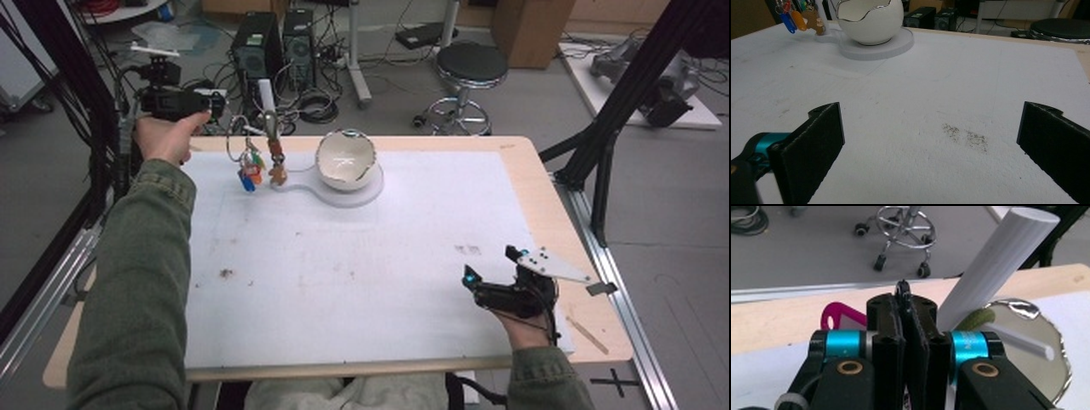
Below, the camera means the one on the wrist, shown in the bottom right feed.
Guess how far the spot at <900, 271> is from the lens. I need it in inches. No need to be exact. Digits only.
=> 59
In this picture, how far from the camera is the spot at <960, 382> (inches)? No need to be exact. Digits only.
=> 3
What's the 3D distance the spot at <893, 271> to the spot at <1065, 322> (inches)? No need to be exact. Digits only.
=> 39
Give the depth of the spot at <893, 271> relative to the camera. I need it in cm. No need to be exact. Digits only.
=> 147
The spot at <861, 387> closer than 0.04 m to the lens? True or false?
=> false
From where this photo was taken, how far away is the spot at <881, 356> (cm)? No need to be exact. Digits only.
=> 8
